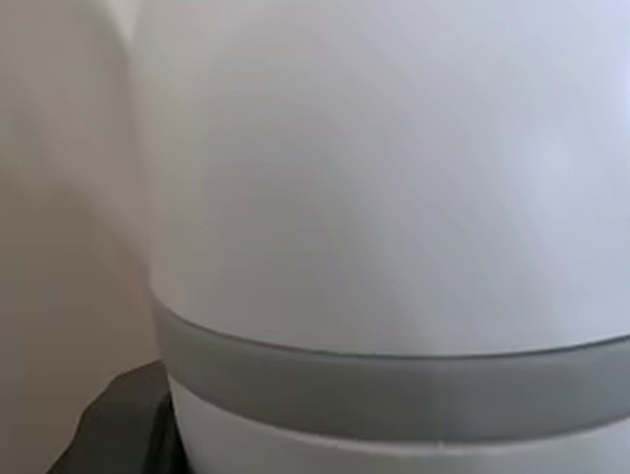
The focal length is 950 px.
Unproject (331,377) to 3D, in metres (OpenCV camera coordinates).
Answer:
(0.001, 0.009, 0.061)

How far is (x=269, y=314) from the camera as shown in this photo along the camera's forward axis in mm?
62

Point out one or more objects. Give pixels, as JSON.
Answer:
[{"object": "grey band", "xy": [425, 386]}]

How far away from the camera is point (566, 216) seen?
61 mm

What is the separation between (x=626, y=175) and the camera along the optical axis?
0.062 meters

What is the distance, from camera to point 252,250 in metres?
0.062

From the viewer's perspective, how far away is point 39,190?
102 mm

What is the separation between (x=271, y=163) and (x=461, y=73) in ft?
0.043

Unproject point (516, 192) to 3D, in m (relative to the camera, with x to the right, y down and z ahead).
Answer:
(0.013, -0.003, 0.060)

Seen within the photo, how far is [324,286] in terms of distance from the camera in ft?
0.198

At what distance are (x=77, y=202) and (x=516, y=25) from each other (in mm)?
62

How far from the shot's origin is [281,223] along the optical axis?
0.201ft

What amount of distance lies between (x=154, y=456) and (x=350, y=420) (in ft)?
0.062

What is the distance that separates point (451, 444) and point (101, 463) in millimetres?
28

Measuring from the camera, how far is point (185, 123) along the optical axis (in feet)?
0.214
